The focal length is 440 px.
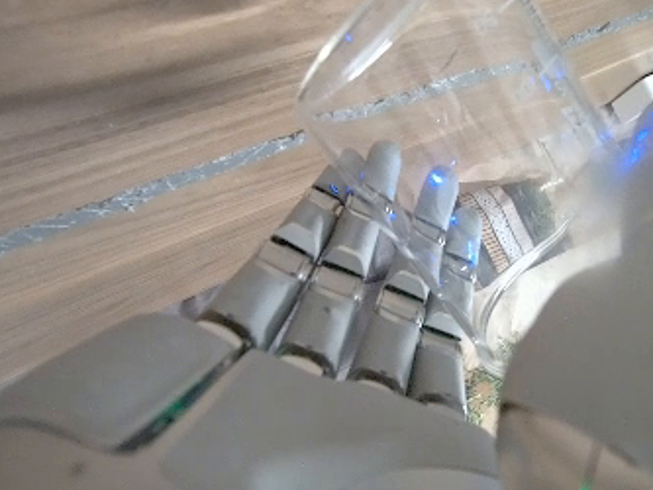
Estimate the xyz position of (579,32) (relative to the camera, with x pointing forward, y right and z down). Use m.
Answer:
(0.349, 0.216, -0.168)

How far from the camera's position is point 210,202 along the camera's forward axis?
0.31 metres

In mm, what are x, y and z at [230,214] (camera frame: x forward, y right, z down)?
(344, -67, -20)

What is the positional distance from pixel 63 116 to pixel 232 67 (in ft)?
0.21

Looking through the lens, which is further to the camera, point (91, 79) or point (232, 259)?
point (232, 259)

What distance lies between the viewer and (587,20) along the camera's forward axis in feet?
1.09

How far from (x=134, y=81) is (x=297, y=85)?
0.08 m

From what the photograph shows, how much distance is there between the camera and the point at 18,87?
16.4cm

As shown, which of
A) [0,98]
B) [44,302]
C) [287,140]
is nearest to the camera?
[0,98]

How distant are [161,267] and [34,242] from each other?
12.4cm

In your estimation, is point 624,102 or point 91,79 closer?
point 91,79

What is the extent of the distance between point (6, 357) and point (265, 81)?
0.32 m

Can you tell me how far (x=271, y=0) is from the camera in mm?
175

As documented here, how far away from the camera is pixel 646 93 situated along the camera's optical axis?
67.6cm

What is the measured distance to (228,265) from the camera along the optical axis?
46.0 cm

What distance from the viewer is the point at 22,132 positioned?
18.2cm

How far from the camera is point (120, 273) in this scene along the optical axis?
345mm

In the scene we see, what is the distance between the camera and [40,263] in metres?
0.28

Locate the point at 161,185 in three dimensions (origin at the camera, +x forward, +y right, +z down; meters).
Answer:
(0.259, -0.086, -0.029)

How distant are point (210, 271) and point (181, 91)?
26.8cm

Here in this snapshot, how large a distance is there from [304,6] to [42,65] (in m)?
0.09

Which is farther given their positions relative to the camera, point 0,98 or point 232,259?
point 232,259

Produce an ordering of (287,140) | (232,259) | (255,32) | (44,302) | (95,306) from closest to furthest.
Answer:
(255,32), (287,140), (44,302), (95,306), (232,259)
